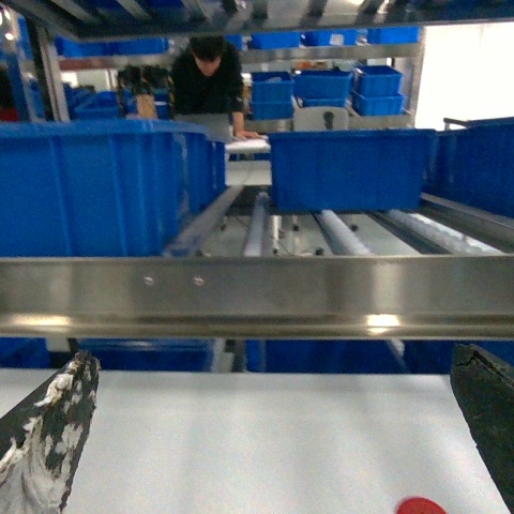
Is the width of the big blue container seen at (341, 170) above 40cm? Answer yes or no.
No
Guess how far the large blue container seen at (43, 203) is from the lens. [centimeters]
It's about 47.7cm away.
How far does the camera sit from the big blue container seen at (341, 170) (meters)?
Close to 0.914m.
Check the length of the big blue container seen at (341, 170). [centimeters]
Estimated 32.1cm.
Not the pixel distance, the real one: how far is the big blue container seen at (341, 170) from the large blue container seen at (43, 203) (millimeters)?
My estimate is 625mm.
